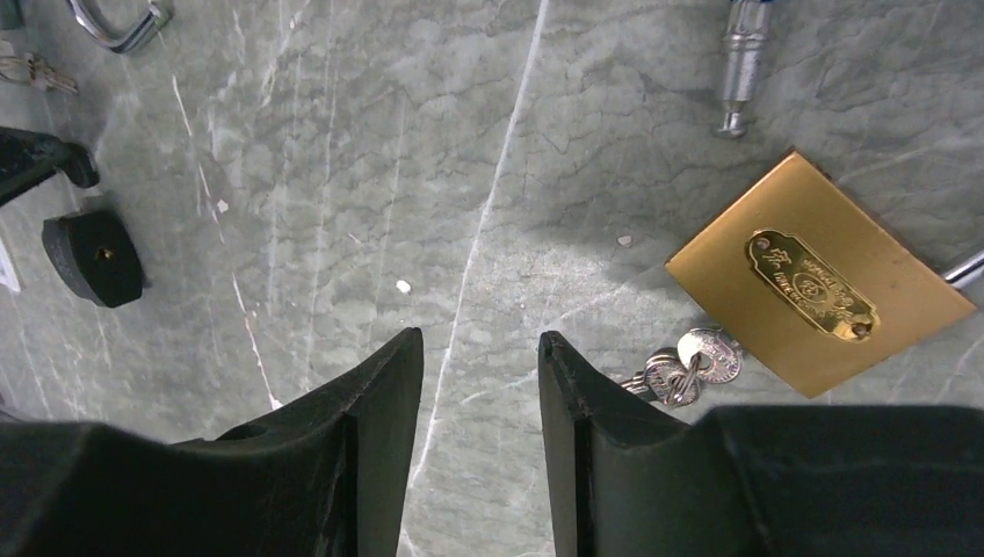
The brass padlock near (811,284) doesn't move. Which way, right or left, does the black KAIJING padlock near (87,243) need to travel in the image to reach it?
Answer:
right
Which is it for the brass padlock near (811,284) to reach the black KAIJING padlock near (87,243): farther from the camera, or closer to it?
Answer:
farther
